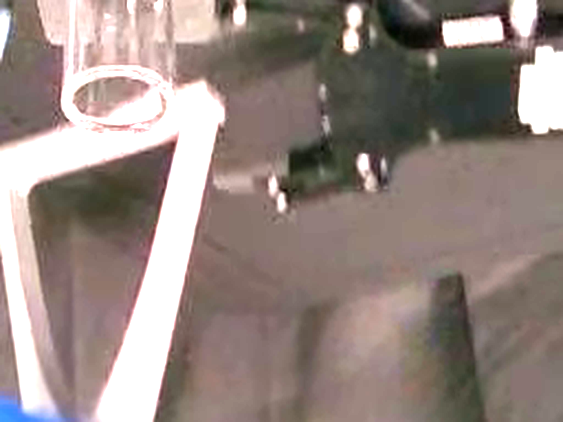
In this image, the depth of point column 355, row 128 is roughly 36 centimetres.
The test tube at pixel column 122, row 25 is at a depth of 13 centimetres.
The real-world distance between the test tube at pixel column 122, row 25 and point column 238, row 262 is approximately 61 centimetres.
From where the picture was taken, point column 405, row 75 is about 34 centimetres away.
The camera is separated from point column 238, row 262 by 74 centimetres.
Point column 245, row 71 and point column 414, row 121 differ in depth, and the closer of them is point column 414, row 121.
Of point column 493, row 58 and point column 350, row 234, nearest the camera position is point column 493, row 58.
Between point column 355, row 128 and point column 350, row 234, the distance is 35 centimetres.
